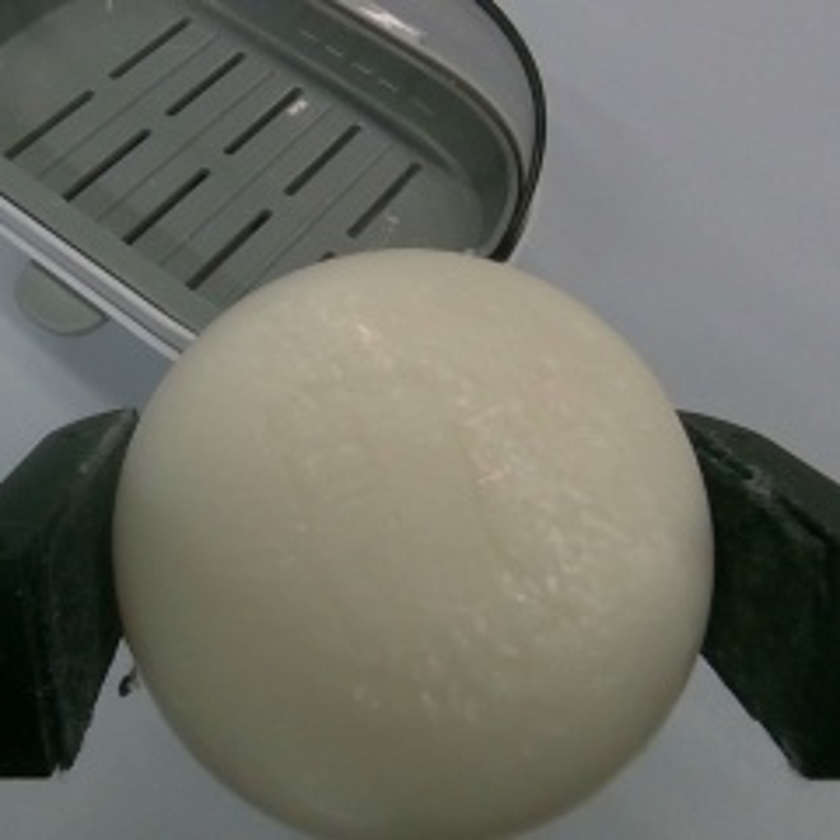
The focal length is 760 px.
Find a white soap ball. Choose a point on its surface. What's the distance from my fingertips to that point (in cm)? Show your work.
Where the fingertips would meet: pixel (394, 463), depth ~ 11.2 cm
White soap ball: pixel (414, 526), depth ~ 7.3 cm
Forward = object depth - fingertip depth = 7.3 - 11.2 = -3.9 cm
Right of the fingertips ~ -0.1 cm
Down from the fingertips ~ 0.4 cm
Total distance = sqrt(forward**2 + right**2 + down**2) = sqrt((-3.9)**2 + (-0.1)**2 + 0.4**2) = 3.9 cm
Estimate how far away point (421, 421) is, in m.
0.075
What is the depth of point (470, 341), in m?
0.078
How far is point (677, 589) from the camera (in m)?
0.076
